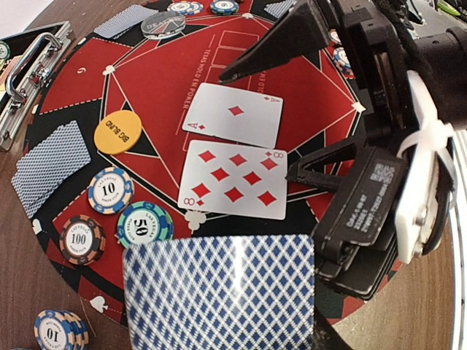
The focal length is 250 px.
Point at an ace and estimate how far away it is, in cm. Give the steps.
Position in the image: (224, 112)
Edges: (190, 105), (279, 124)
Span in the image = sqrt((279 - 190)^2 + (124 - 105)^2) = 91 px
Real span ≈ 8.5 cm
Distance = focal length * real span / span in the image = 250 * 8.5 / 91 = 23.4 cm
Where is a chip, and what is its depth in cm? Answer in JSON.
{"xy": [111, 192], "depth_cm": 17.7}
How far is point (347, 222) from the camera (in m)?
0.070
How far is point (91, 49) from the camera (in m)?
0.256
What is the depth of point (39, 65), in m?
0.213
